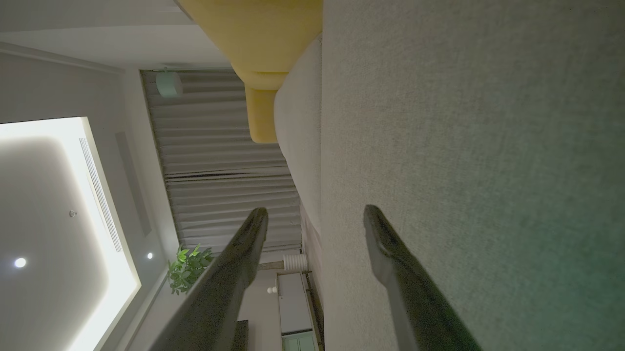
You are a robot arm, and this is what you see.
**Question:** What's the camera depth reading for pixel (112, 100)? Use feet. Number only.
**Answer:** 9.5

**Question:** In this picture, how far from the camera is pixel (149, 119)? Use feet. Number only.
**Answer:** 10.5

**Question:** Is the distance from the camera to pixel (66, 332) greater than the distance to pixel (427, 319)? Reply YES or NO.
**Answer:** YES

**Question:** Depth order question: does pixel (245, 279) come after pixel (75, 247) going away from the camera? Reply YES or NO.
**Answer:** NO

